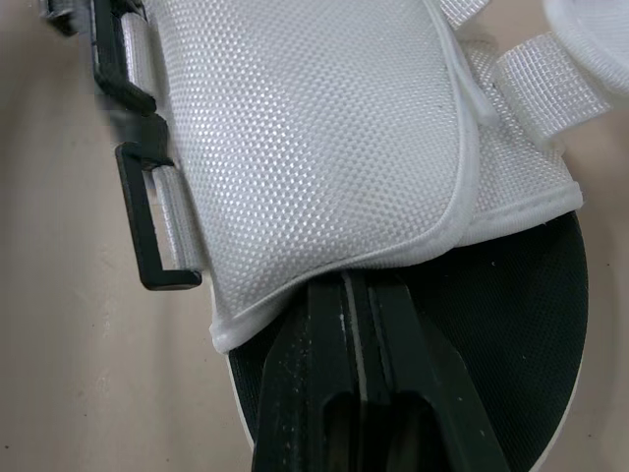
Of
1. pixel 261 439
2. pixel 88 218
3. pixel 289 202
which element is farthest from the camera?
pixel 88 218

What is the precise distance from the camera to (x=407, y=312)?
2.69 inches

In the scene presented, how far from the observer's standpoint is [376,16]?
9.6cm

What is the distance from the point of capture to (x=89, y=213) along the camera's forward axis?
0.14 metres

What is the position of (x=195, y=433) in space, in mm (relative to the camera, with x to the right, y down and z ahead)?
(-33, 55, 108)

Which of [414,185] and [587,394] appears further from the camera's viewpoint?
[587,394]

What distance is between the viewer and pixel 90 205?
14.6 cm

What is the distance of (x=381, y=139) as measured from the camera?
0.08 meters

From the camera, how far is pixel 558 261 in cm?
9.8

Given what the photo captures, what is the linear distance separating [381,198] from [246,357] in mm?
45

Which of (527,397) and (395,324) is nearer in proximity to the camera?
(395,324)

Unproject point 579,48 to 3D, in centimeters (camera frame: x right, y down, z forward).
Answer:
(6.3, -4.4, 9.1)

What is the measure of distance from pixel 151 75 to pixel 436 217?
74 millimetres

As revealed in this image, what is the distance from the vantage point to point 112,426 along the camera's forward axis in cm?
11.2

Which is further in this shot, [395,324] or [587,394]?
[587,394]

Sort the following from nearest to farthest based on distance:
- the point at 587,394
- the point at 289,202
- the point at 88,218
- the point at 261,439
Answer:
the point at 261,439 < the point at 289,202 < the point at 587,394 < the point at 88,218

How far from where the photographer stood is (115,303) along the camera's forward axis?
5.05 inches

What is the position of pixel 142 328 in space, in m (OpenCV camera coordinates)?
(-0.054, 0.030, 0.123)

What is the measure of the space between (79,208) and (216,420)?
0.10 metres

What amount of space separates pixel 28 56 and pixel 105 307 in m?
0.15

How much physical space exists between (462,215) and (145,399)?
101 millimetres

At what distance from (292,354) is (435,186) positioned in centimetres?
4.4

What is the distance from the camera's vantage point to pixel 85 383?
0.387 feet
